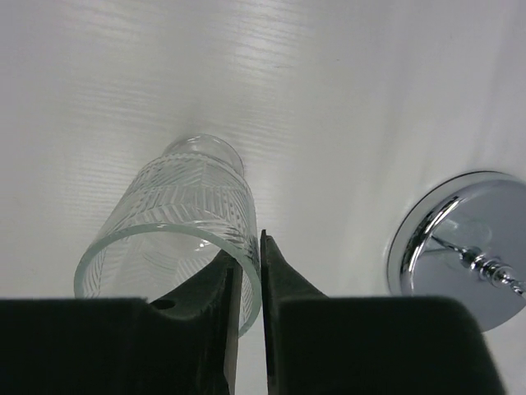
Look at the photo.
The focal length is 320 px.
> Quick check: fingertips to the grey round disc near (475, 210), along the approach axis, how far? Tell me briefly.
About 7.0 centimetres.
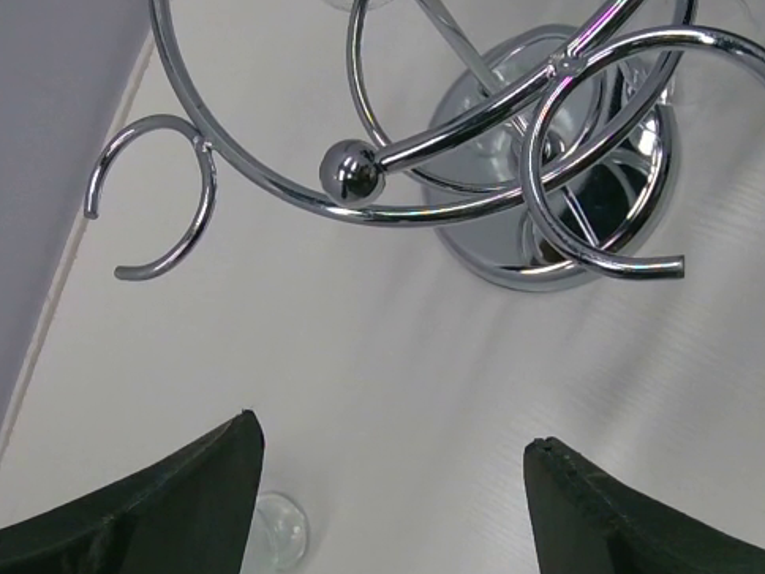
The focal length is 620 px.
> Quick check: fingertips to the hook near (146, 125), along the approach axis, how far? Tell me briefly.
About 8.8 centimetres.
